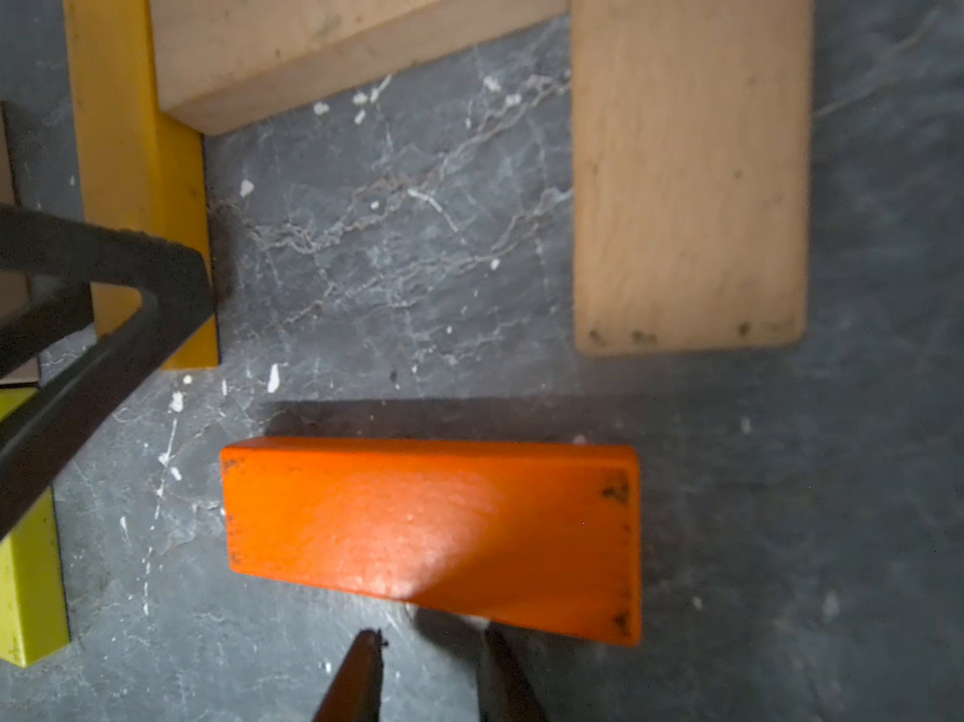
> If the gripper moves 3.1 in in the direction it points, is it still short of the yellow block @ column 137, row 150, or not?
No
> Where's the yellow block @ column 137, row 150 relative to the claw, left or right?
Left
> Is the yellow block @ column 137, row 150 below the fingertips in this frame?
No
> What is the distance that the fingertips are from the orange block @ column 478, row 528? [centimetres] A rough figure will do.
3 cm
